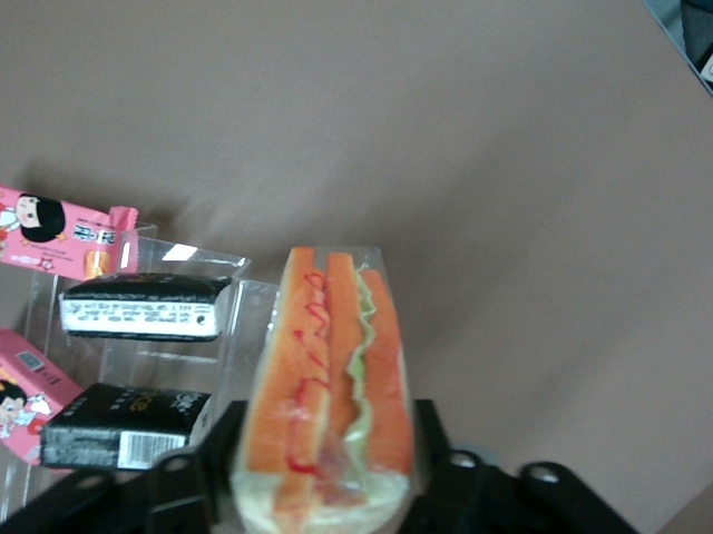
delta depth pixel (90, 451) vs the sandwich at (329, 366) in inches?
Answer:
approx. 3.1 inches
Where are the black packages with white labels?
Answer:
In the clear plastic tray
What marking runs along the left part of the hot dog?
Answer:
A wavy red line that looks like ketchup runs along it.
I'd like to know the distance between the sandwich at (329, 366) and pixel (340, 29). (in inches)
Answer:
approx. 11.7 inches
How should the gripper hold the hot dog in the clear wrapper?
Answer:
Gently, without squashing it
